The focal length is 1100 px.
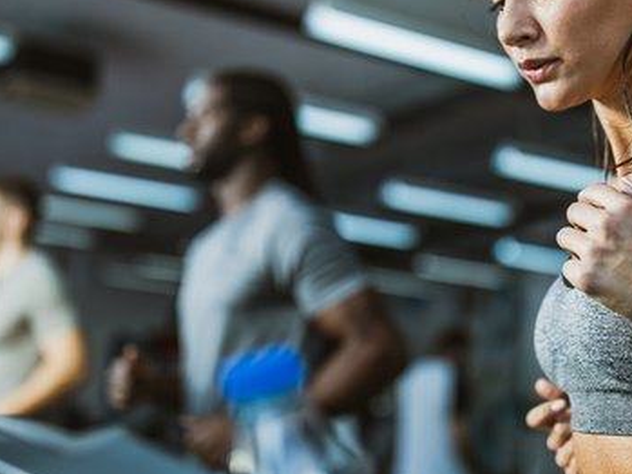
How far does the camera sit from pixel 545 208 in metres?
10.3

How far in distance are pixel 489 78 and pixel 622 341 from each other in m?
5.14

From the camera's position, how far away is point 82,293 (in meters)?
16.0

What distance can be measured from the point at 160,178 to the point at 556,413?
10.3 metres

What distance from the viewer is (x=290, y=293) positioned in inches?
78.8

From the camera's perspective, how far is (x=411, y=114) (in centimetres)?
908

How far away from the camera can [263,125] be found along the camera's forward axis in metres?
2.24

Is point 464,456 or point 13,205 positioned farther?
point 464,456

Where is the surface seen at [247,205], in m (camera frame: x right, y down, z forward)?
(-0.13, -0.06, 2.16)

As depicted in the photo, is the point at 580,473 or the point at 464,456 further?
the point at 464,456

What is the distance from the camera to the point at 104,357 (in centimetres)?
1603

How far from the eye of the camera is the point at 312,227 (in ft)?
6.61

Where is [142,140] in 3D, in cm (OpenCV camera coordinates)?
(-140, -78, 894)

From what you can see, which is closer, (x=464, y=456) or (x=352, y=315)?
(x=352, y=315)

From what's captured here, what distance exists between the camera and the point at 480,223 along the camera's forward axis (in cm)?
1129

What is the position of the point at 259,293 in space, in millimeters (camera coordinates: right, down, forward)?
(-100, 102, 1984)

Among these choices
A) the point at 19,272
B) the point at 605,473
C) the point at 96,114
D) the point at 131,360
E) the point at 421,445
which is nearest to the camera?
the point at 605,473

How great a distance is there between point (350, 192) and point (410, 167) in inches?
45.3

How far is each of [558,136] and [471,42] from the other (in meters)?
3.24

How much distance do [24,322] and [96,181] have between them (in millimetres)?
8744

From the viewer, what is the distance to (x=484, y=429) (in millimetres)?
11967

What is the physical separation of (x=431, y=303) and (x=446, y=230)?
12.9 feet

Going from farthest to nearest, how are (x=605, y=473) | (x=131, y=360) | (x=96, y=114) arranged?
(x=96, y=114) → (x=131, y=360) → (x=605, y=473)
